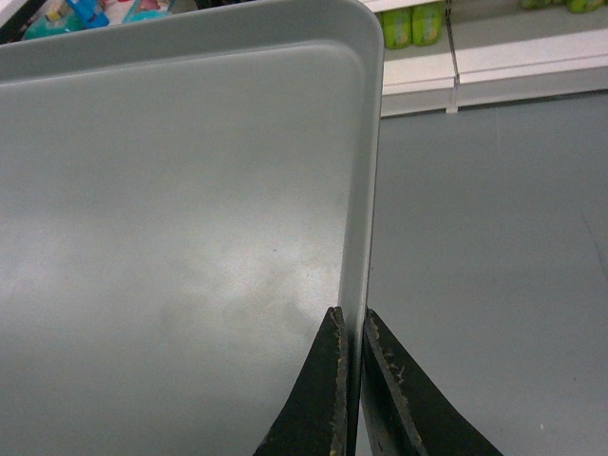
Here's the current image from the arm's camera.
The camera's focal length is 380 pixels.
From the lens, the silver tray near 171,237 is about 13cm away.
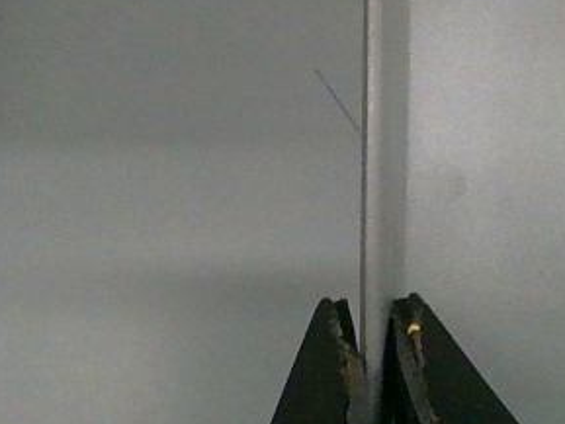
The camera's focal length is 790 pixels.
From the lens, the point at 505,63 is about 11cm away.
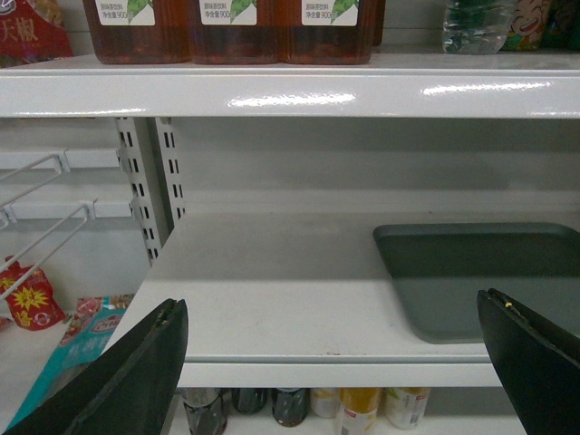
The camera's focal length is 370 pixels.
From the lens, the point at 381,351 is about 40cm away.
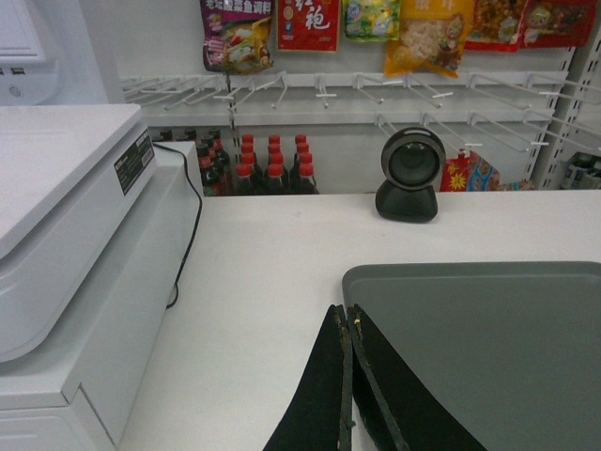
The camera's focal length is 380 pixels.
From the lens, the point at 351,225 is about 58cm away.
